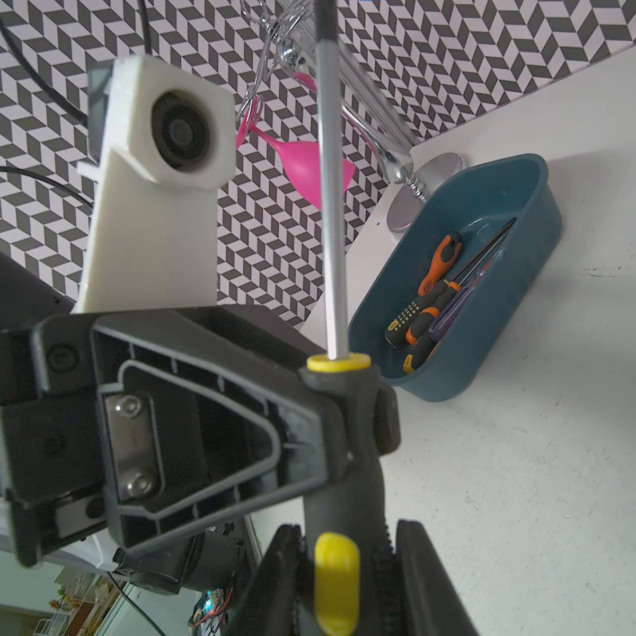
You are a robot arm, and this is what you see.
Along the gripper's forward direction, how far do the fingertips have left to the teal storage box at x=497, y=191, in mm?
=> 351 mm.
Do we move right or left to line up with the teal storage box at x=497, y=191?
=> Right.
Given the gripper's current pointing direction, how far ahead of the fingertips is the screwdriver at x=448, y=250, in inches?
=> 13.4 in.
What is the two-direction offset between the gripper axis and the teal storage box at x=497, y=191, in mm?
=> Right: 182 mm, up: 42 mm.
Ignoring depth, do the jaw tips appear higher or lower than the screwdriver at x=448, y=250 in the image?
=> Lower.
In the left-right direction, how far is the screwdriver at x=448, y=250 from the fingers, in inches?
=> Right: 5.3 in.
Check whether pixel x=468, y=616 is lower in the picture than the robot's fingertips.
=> Yes.
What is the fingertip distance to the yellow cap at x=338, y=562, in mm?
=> 25 mm.
